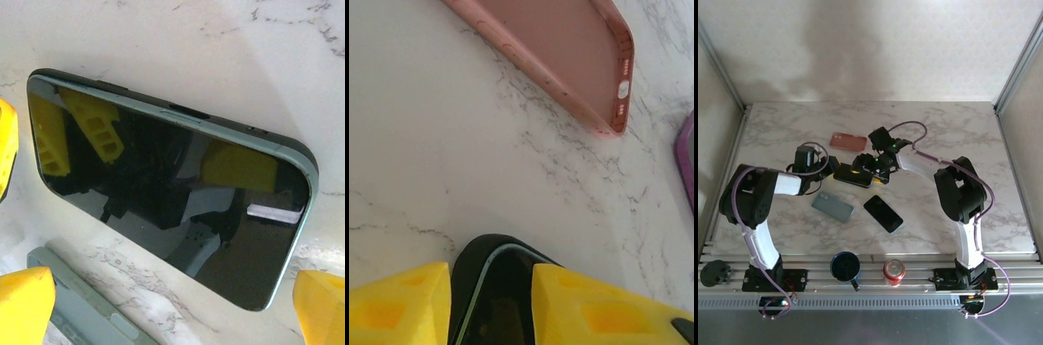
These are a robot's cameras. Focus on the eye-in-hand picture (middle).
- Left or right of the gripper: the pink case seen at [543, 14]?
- right
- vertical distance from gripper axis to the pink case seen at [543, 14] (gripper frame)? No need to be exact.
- up: 6cm
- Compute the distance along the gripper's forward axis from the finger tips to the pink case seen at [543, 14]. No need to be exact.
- 11cm
